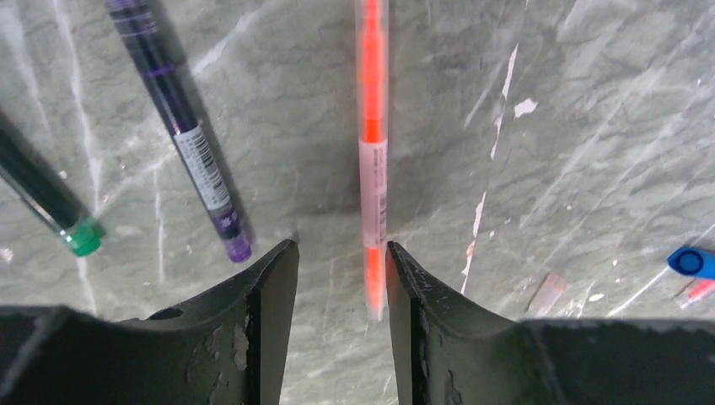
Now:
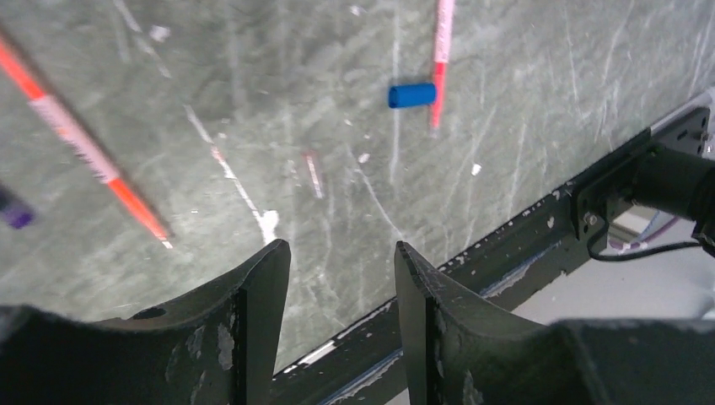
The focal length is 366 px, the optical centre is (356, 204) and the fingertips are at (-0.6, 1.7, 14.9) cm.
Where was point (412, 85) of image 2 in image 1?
[706, 251]
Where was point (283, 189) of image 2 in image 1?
[501, 300]
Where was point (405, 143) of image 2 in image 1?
[644, 296]
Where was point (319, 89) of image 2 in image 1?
[620, 223]
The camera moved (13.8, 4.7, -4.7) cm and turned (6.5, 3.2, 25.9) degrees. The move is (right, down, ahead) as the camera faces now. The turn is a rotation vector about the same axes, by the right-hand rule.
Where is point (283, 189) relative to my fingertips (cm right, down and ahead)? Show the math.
Match in image 1: (501, 300)
Lens distortion: small
Corrected for the turn = (501, 300) rotated by (-6.5, -3.2, -25.9) degrees = (518, 272)
Shift in x = 518 − 283 = 235 px
Pixels from centre = 518 − 356 = 162 px
Depth = (focal length × move right − pixels from centre × move ahead) ÷ shift = (366 × 13.8 − 162 × (-4.7)) ÷ 235 = (5050.8 − (-761.4)) ÷ 235 = 5812.2 ÷ 235 = 24.7 cm
Right of the camera = (x − centre x) × depth ÷ focal length = (283 − 356) × 24.7 ÷ 366 = -4.9 cm
Down from the camera = (y − centre y) × depth ÷ focal length = (189 − 204) × 24.7 ÷ 366 = -1.0 cm
From the fingertips = (right, down, depth) − fingertips = (-4.9, -1.0, 24.7) − (-0.6, 1.7, 14.9) = (-4.3, -2.7, 9.8) cm
Between the fingers? no
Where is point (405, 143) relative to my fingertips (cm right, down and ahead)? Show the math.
Match in image 1: (644, 296)
Lens distortion: small
Corrected for the turn = (644, 296) rotated by (-6.5, -3.2, -25.9) degrees = (636, 206)
Shift in x = 636 − 405 = 231 px
Pixels from centre = 636 − 356 = 280 px
Depth = (focal length × move right − pixels from centre × move ahead) ÷ shift = (366 × 13.8 − 280 × (-4.7)) ÷ 231 = (5050.8 − (-1316)) ÷ 231 = 6366.8 ÷ 231 = 27.6 cm
Right of the camera = (x − centre x) × depth ÷ focal length = (405 − 356) × 27.6 ÷ 366 = 3.7 cm
Down from the camera = (y − centre y) × depth ÷ focal length = (143 − 204) × 27.6 ÷ 366 = -4.6 cm
From the fingertips = (right, down, depth) − fingertips = (3.7, -4.6, 27.6) − (-0.6, 1.7, 14.9) = (4.3, -6.3, 12.7) cm
Between the fingers? no
